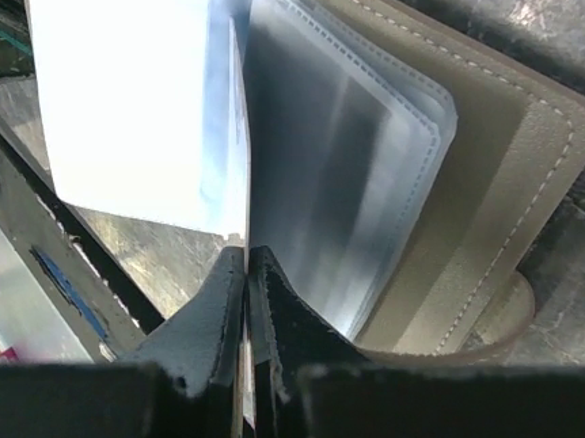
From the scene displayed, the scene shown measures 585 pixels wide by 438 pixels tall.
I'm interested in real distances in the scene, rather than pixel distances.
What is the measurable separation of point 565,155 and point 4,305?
669mm

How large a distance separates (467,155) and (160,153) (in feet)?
0.31

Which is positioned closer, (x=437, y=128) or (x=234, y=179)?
(x=437, y=128)

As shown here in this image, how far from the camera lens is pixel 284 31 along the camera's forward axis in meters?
0.13

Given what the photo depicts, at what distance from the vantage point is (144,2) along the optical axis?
0.14 m

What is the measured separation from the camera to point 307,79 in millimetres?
130

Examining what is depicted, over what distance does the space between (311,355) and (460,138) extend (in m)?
0.06

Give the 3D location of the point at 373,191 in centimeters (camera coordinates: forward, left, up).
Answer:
(12.6, -1.7, 0.6)

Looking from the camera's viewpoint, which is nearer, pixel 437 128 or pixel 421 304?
pixel 437 128

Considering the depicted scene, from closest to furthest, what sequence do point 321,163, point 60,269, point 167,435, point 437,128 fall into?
point 167,435 → point 437,128 → point 321,163 → point 60,269

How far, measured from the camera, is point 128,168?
0.18 meters

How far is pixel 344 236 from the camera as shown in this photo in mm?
139

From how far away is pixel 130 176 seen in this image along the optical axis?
0.18 m

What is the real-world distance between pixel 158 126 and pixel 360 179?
0.07 m

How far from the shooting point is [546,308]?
0.12 metres

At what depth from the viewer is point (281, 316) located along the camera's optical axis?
0.316 ft

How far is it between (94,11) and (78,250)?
237 mm

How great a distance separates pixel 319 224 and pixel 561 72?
0.210 feet

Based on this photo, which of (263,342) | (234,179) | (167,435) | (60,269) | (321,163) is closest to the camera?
(167,435)

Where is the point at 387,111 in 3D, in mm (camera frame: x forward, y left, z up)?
(116, -18, 21)

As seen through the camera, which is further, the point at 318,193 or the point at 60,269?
the point at 60,269

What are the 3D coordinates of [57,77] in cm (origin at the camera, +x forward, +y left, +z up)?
(16.4, 6.8, 4.1)

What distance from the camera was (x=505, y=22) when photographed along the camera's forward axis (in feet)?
0.34
